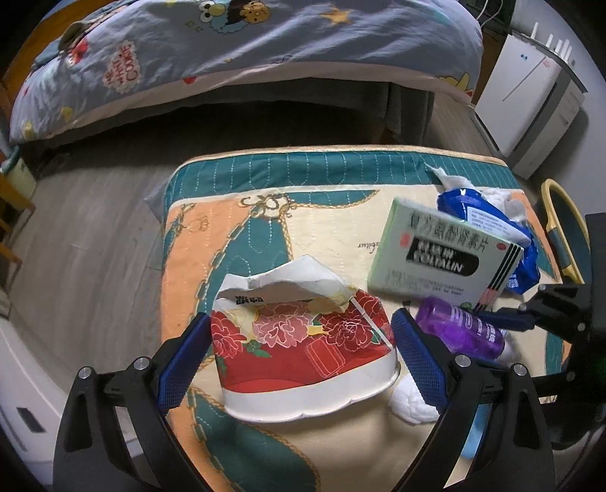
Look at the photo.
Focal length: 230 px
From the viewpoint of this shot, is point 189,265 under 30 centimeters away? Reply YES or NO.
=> YES.
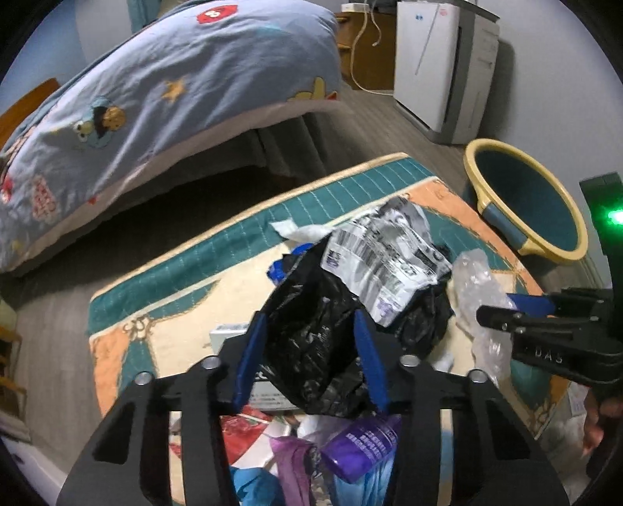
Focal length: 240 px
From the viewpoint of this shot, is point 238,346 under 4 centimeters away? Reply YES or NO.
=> NO.
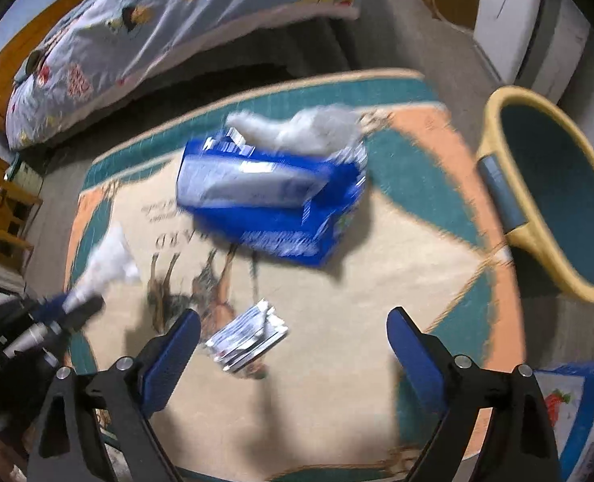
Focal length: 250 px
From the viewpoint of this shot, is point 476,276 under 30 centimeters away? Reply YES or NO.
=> YES.
